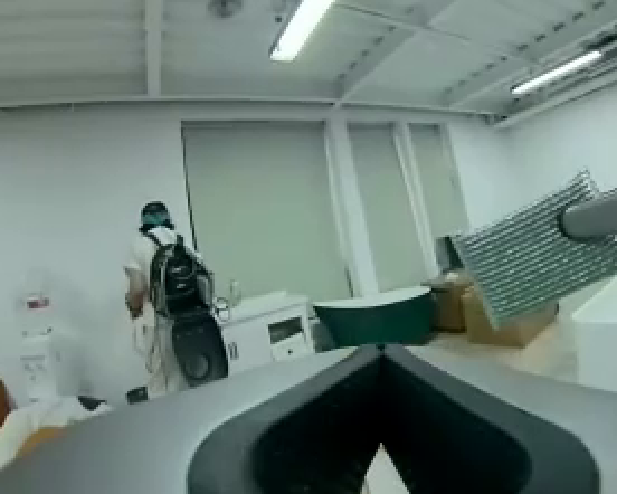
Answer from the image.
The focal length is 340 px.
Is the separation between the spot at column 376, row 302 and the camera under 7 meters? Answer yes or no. Yes
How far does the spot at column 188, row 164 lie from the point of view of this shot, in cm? 312.8 centimeters
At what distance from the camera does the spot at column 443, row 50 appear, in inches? 110.4 inches
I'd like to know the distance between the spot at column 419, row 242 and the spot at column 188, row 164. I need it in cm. 281.7 centimeters
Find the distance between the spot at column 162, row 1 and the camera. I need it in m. 1.615 meters
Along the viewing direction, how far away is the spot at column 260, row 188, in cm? 340.3 centimeters
